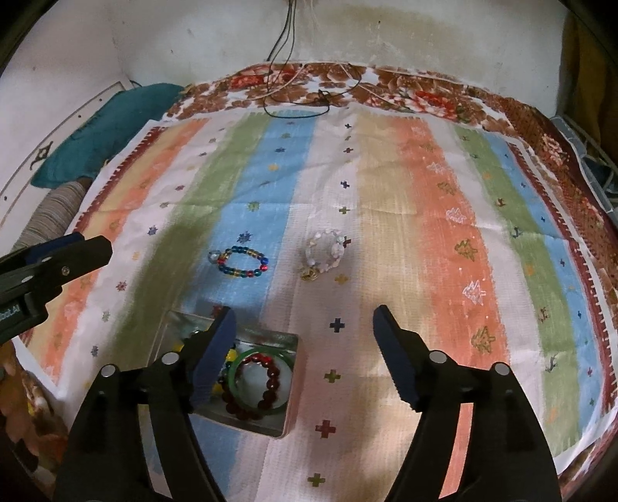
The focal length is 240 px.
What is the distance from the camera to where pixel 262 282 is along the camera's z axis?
0.950 feet

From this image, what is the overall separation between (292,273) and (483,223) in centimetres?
32.6

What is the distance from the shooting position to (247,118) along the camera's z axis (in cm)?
57.3

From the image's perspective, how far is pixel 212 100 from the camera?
2.225ft

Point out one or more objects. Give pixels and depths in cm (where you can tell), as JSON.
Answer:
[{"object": "white bead bracelet", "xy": [327, 251]}, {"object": "green bangle", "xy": [236, 386]}, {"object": "multicoloured bead bracelet", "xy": [241, 262]}, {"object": "dark red bead bracelet", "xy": [270, 382]}, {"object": "square metal tin", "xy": [296, 390], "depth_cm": 19.5}]

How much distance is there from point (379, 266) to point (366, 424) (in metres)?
0.187

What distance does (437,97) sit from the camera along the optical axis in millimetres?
576

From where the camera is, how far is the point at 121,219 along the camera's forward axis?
38.1 cm

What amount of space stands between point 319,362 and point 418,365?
18.0cm

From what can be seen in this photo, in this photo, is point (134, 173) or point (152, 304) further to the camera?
point (134, 173)

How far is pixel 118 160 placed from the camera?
1.755 feet

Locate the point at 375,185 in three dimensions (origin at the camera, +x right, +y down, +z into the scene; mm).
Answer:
(112, -110, 374)

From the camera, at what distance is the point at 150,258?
31.9cm

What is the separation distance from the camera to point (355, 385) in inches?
8.24

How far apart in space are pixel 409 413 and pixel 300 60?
3.424ft

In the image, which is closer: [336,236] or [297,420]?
[297,420]

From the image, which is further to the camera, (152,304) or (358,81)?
(358,81)

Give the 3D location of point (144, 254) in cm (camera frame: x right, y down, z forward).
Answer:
(-26.9, 0.3, 32.4)
